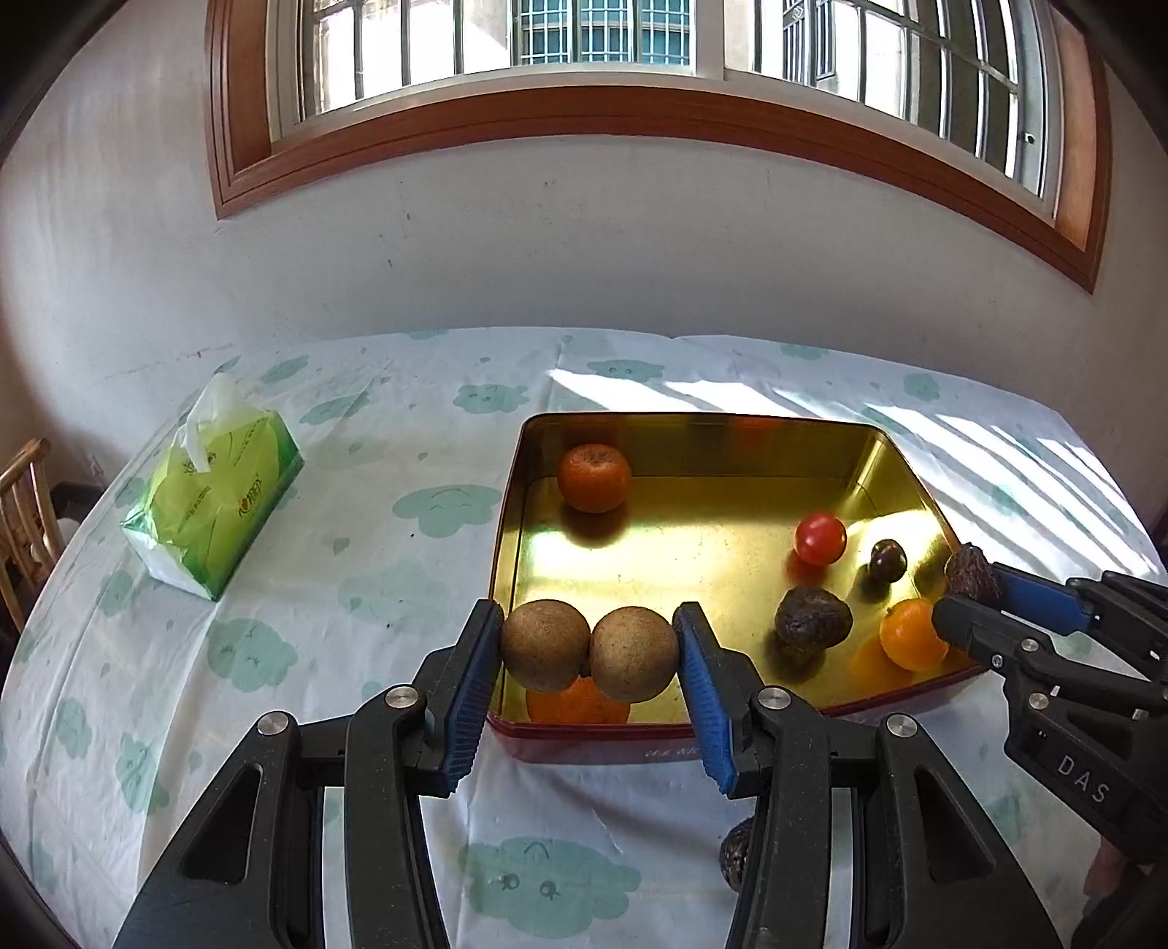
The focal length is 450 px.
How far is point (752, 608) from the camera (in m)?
0.216
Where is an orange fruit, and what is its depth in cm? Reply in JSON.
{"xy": [593, 476], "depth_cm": 24.8}
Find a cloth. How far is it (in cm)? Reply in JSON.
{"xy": [391, 555], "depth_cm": 24.1}
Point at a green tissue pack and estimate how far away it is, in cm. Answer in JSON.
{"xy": [212, 489], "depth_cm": 21.3}
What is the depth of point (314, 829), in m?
0.051
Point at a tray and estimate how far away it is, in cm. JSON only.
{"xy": [723, 489], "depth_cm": 27.9}
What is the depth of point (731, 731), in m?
0.069
